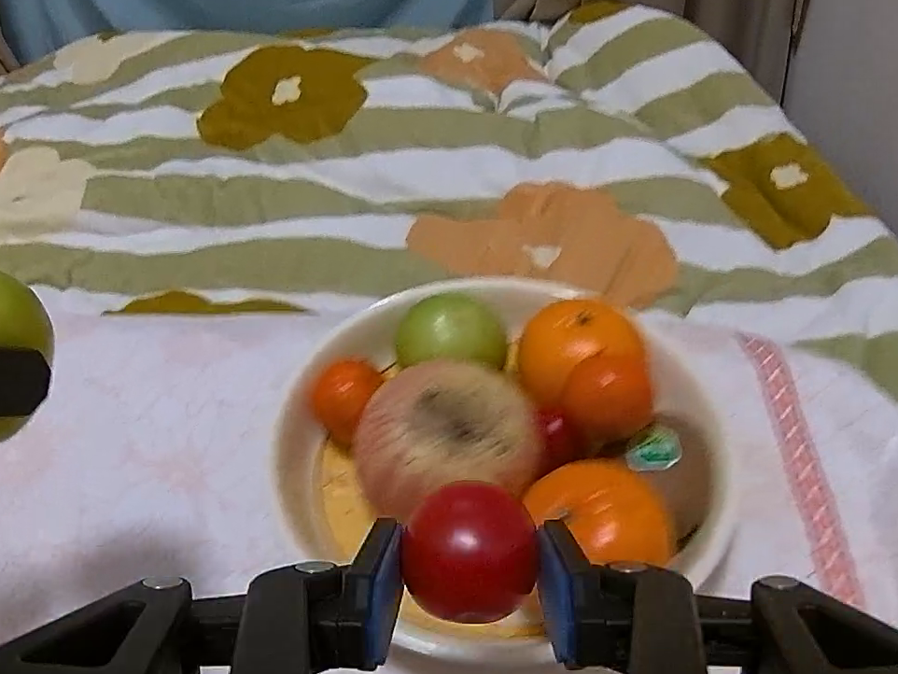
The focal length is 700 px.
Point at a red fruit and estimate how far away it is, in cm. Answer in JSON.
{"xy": [470, 562], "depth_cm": 13.0}
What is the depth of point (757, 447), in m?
0.33
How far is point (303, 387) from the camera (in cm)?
31.2
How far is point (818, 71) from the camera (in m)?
1.17
